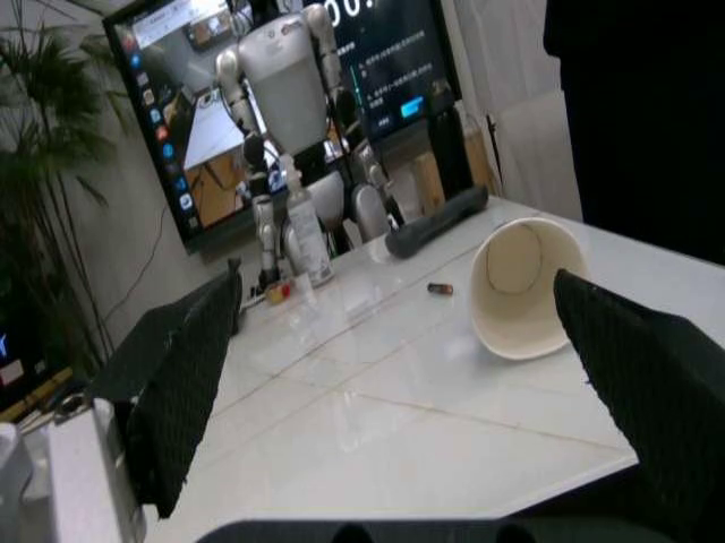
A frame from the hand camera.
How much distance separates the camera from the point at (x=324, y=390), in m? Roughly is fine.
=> 0.40 m.
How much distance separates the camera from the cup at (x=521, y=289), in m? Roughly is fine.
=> 0.31 m.
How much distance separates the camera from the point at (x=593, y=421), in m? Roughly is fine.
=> 0.23 m.
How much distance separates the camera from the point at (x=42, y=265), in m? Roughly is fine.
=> 2.35 m.
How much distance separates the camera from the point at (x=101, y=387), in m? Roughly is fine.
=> 0.07 m.
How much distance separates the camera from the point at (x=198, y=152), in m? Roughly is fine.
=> 2.41 m.
